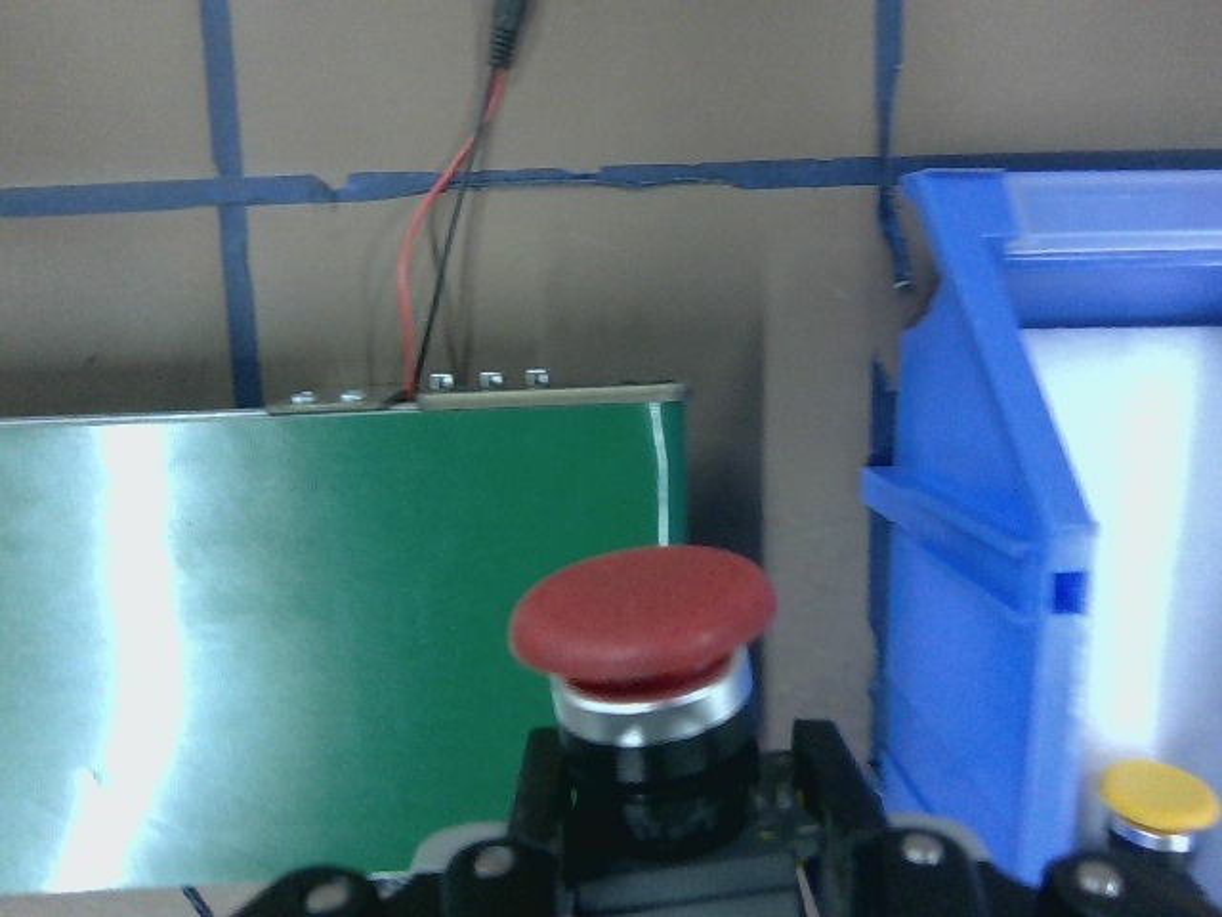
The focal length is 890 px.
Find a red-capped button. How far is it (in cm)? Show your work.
Position in the image: (621, 621)
Edges: (512, 625), (771, 616)
Span in pixels = sqrt((771 - 512)^2 + (625 - 616)^2) = 259 px
Real span: about 4.1 cm
Distance = focal length * real span / span in pixels = 890 * 4.1 / 259 = 14.1 cm
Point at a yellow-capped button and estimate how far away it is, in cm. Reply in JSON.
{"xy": [1156, 797], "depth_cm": 33.5}
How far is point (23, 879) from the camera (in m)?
0.283
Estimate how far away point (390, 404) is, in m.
0.273
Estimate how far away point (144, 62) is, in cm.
32.0
